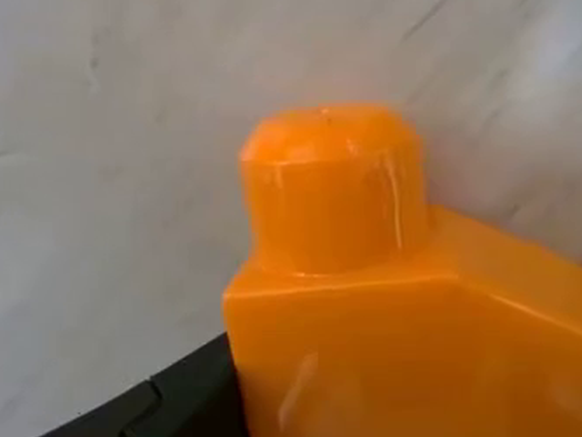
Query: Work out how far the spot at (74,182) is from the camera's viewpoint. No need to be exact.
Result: Depth: 11 centimetres.
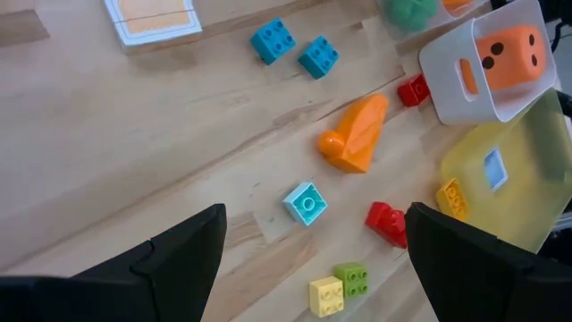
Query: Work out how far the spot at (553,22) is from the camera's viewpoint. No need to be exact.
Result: Depth: 49 centimetres.
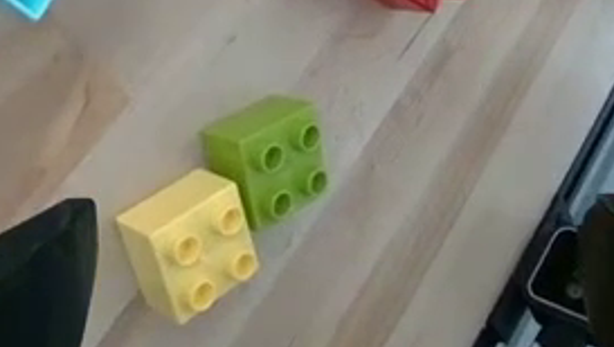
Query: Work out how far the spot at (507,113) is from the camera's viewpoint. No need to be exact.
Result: Depth: 35 centimetres.
